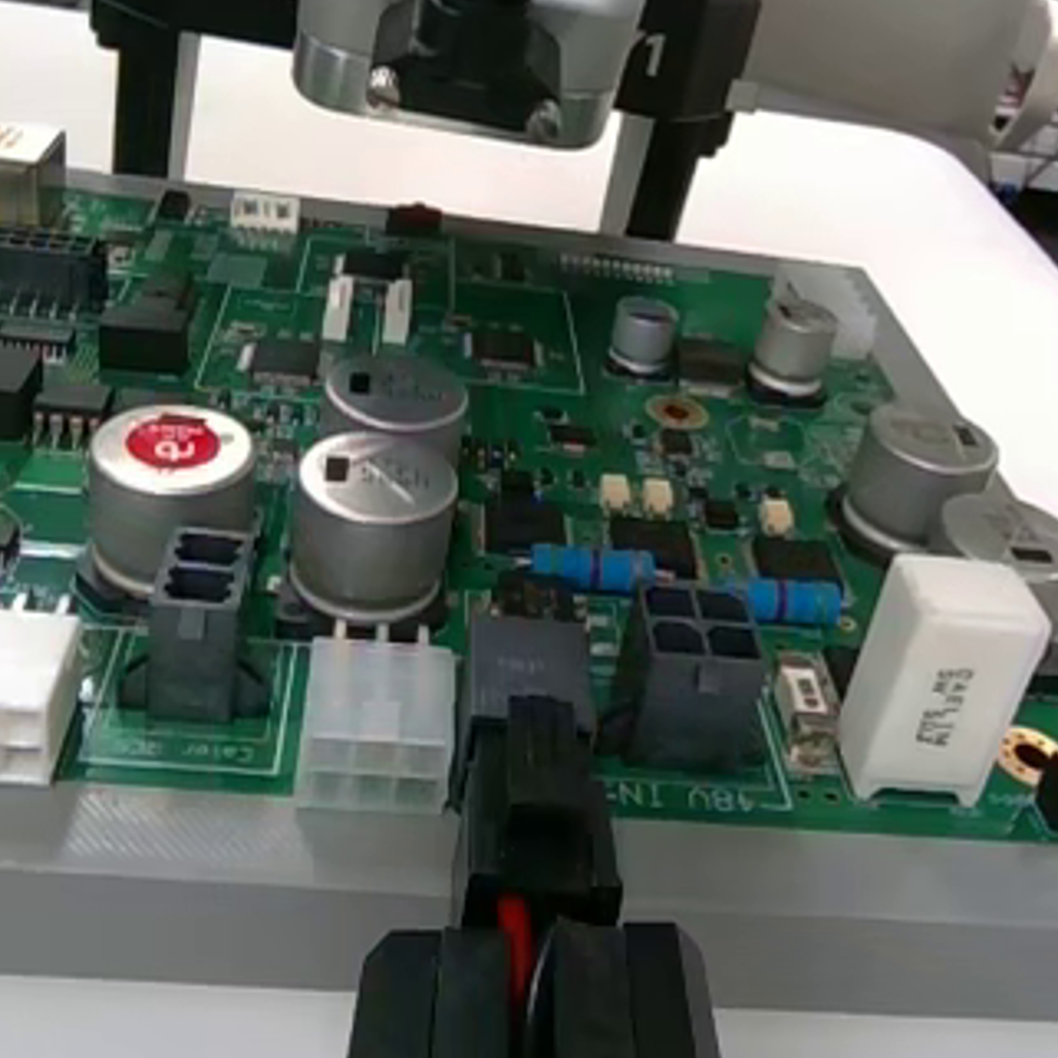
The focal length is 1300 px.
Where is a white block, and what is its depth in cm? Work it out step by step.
Location: (940, 680)
Endpoints: (901, 792), (983, 562)
Apparent size = √((983 − 901)² + (792 − 562)²) = 244 px
Actual size ≈ 2.5 cm
Distance from the camera = focal length × actual size ÷ apparent size = 1300 × 2.5 ÷ 244 = 13.3 cm
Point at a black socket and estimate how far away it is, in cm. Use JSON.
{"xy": [532, 667], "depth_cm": 12.8}
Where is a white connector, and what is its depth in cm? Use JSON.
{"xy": [380, 746], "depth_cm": 12.0}
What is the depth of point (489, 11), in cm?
14.0
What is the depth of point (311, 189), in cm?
60.9
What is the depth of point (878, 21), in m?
1.770
